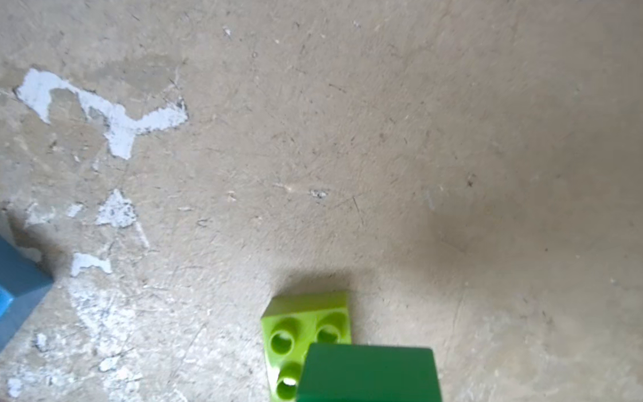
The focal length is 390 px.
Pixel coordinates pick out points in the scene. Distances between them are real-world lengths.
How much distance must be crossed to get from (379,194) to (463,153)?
0.037 m

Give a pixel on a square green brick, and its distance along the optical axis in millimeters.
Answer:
(368,394), 81 millimeters

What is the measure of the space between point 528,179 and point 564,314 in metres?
0.056

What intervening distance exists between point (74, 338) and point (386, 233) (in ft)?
0.433

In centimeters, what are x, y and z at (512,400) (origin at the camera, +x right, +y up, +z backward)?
(8.2, -8.0, -15.5)

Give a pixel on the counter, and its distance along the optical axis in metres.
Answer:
(588, 113), 0.143 metres

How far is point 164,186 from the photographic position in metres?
0.158

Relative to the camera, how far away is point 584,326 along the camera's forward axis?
15.0 centimetres

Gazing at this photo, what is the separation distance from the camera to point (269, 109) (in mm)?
153

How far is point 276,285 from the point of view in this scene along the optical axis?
0.158 meters

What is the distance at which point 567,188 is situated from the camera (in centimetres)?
14.6

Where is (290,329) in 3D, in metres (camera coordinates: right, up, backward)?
(-0.010, -0.043, -0.137)

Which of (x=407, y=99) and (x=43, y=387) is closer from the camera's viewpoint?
(x=407, y=99)

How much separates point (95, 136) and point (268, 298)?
87 mm

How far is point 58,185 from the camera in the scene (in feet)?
0.528

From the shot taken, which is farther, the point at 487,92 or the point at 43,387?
the point at 43,387

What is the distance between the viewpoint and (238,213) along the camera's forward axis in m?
0.157

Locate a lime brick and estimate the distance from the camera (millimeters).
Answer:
(302, 328), 139 millimeters

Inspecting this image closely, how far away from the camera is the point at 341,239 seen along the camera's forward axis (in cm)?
15.4
